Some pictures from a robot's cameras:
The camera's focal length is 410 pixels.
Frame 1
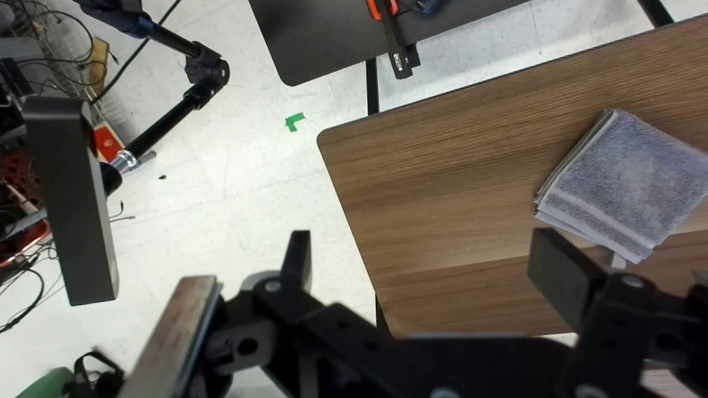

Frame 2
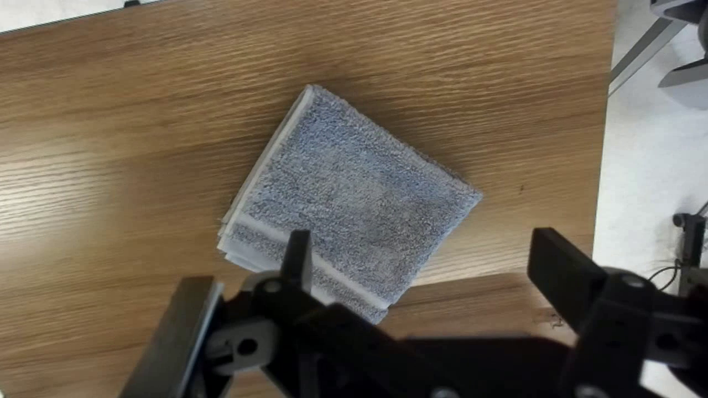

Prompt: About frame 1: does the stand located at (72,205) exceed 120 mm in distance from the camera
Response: Yes

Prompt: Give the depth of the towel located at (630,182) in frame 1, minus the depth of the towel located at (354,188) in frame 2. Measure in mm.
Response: 205 mm

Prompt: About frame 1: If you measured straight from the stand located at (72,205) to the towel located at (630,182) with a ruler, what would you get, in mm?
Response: 637 mm

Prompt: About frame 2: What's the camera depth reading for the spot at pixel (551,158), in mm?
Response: 358 mm

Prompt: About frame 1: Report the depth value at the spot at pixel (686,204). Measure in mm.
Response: 538 mm

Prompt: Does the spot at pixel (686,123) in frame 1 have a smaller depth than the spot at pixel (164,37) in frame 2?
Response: No

